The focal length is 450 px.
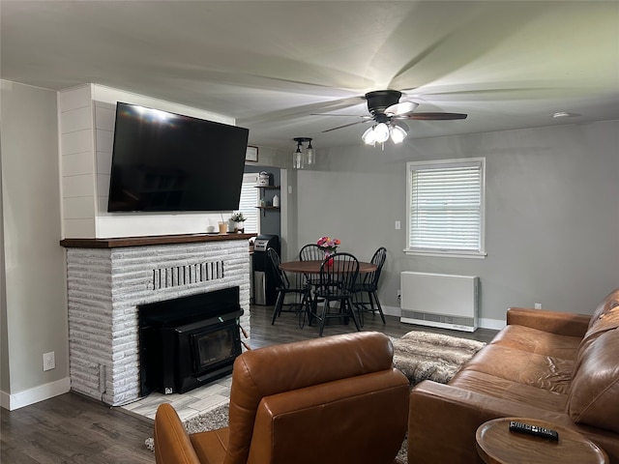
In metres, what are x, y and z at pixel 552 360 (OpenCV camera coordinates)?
(1.56, 0.82, 2.88)

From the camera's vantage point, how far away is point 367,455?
58.9 inches

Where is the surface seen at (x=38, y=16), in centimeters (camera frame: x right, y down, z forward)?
(-127, -101, 211)

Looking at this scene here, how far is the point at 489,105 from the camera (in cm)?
395

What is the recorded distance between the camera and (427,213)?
18.9 feet

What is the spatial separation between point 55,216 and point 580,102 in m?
4.42

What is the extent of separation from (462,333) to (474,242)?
1.10 m

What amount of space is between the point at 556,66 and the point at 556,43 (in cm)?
45

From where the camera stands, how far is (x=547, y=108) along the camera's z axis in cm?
408

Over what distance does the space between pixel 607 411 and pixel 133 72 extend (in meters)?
3.09

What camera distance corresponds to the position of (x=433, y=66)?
2.83 metres

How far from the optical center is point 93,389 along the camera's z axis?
3.42 meters

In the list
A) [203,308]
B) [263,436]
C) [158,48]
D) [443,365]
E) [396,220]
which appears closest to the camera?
[263,436]

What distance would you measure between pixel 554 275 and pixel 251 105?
12.2 feet

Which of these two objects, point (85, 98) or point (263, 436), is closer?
point (263, 436)

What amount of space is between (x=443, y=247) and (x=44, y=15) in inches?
187

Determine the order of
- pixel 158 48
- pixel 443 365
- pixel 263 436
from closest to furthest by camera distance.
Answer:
pixel 263 436 < pixel 158 48 < pixel 443 365

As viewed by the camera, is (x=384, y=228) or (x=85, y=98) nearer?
(x=85, y=98)

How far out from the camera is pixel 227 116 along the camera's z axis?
428cm

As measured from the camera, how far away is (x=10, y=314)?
3.21 metres

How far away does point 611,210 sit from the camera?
4.65m

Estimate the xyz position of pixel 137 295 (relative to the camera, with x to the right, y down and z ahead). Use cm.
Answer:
(-131, 48, 343)

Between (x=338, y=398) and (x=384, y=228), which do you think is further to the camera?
(x=384, y=228)
